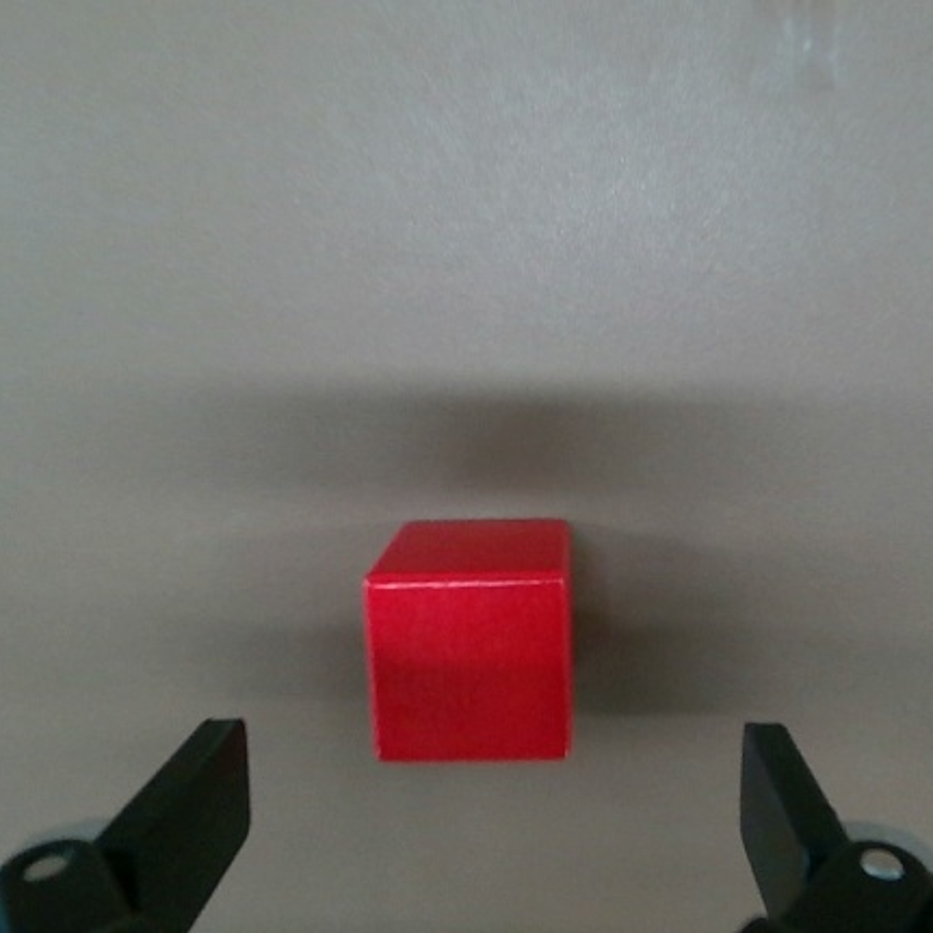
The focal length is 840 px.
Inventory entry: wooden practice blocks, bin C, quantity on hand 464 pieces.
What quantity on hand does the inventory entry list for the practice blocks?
The entry lists 464 pieces on hand.
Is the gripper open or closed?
Open, with its fingers apart
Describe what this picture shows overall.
A red cube sits on a plain greyish surface with soft shadows around it. Two dark gripper fingers reach in from the bottom left and bottom right corners.
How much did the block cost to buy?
The photo can't tell me what the block cost.
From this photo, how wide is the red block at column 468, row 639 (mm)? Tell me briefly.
Best guess: 49 millimetres.
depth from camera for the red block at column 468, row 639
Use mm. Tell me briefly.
It's 199 millimetres away.
